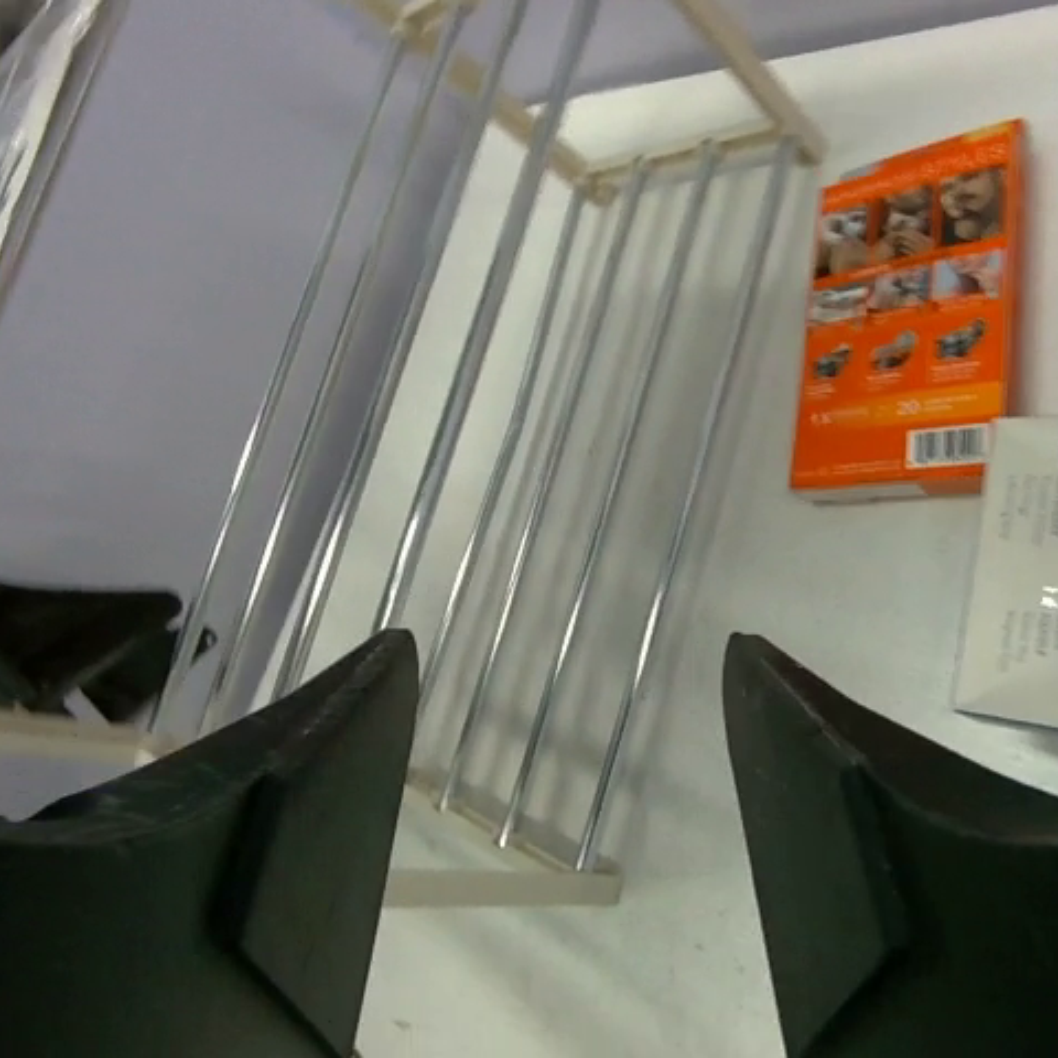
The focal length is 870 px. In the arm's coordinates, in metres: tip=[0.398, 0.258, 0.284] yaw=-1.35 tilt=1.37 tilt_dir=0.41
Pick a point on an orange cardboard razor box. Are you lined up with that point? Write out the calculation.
Orange cardboard razor box: at (911, 320)
Where the gripper would land if lowered vertically: (1031, 793)
Offset right in the image ≈ -0.002 m
Offset up in the image ≈ 0.213 m
Image right, in the arm's axes = (cos(yaw), sin(yaw)) = (cos(-1.35), sin(-1.35)) = (0.219, -0.976)
Image up, in the arm's axes = (-sin(yaw), cos(yaw)) = (0.976, 0.219)
Move = offset right * image right + offset up * image up = -0.002 * (0.219, -0.976) + 0.213 * (0.976, 0.219) = (0.207, 0.049) m
New position = tip + move = (0.398, 0.258) + (0.207, 0.049) = (0.605, 0.307) m
Distance to move = sqrt(0.207^2 + 0.049^2) = 0.213 m
Lined up (within 0.02 m)? 0.213 >= 0.02, so no
